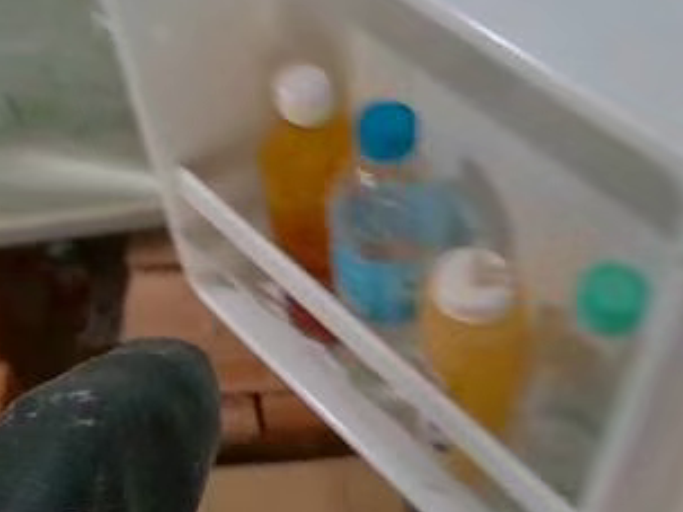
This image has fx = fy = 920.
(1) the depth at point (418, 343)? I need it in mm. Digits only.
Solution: 460
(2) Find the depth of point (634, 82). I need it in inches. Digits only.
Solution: 9.8
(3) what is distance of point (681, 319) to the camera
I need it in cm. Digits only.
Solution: 26.1
